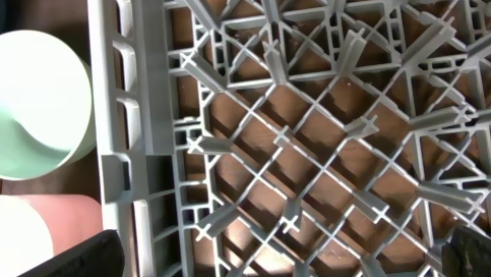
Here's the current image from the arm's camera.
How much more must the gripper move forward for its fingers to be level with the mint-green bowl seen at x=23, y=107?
212 mm
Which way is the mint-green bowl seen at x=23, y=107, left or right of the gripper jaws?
left
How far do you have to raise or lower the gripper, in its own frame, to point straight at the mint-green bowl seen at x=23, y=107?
down by 30 mm
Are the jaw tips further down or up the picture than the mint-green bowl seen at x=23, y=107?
down
